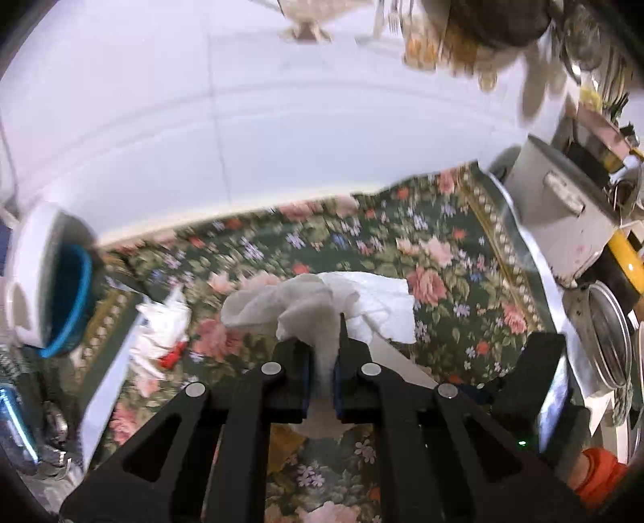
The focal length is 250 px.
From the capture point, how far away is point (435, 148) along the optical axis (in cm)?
31.6

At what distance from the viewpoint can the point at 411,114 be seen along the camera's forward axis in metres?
0.261

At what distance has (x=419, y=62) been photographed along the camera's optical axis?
202 mm

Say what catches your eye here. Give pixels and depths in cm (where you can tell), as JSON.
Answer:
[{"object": "crumpled white tissue", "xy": [322, 305]}, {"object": "white tiled wall", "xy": [241, 120], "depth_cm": 21.8}, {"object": "floral tablecloth", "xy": [442, 250], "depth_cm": 33.5}, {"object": "white appliance", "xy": [563, 217]}]

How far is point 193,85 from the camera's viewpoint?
6.60 inches

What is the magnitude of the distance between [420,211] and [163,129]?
1.222 feet

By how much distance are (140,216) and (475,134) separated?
51.2 centimetres

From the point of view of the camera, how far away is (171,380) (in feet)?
0.650

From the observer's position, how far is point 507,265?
0.298 meters

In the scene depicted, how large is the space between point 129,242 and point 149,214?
5.5 cm

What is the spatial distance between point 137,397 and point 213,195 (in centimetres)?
25.6

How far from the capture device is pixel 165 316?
20.7 cm

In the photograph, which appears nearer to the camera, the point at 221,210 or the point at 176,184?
the point at 176,184

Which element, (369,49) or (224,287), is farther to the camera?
(224,287)

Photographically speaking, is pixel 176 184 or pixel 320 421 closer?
pixel 320 421

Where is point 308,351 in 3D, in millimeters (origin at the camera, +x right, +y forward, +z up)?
(-5, 91, -35)

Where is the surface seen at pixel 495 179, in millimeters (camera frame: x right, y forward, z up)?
(280, 313, 131)

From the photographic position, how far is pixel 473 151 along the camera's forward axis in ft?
1.100
